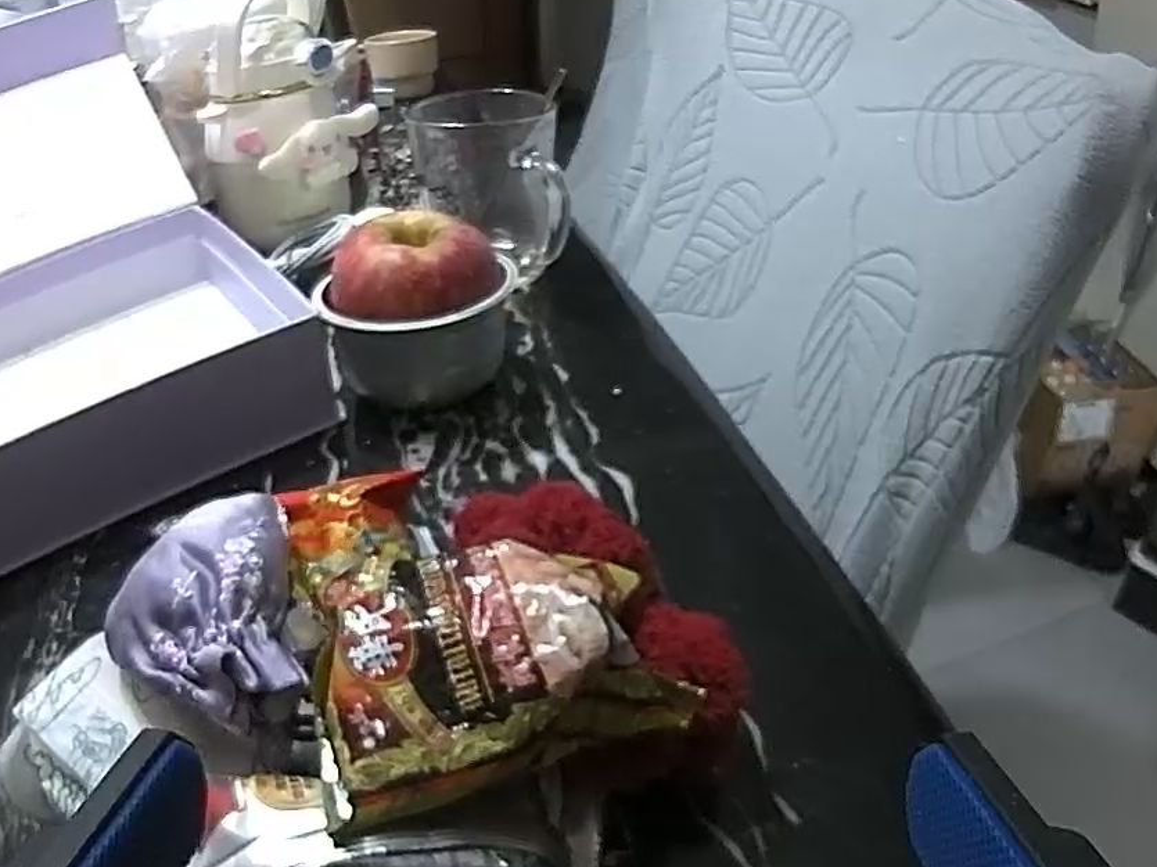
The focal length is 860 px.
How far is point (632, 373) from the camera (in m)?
0.429
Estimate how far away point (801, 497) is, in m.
0.482
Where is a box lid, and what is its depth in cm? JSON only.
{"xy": [17, 141], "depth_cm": 49.9}
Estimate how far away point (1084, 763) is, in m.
1.024
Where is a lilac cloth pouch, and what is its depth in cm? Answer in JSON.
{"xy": [194, 623], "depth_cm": 19.5}
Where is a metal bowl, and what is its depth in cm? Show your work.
Position in the image: (439, 360)
Edges: (335, 347), (507, 328)
Size in the image = sqrt((507 - 335)^2 + (347 - 328)^2) = 173 px
Real size: about 8.0 cm
Depth = focal length * real size / size in the image = 860 * 8.0 / 173 = 39.8 cm
